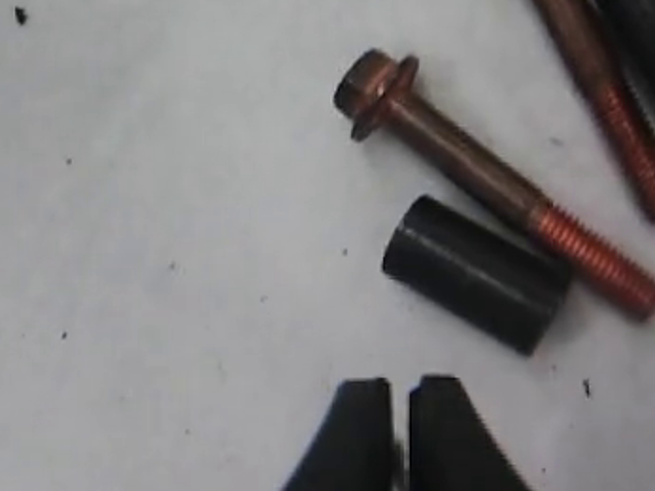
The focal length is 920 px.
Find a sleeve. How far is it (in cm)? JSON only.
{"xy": [474, 274], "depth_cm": 17.2}
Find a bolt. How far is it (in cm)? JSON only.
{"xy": [493, 184], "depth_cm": 17.7}
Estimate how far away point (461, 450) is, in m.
0.093
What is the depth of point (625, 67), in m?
0.177
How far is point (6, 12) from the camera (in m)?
0.213
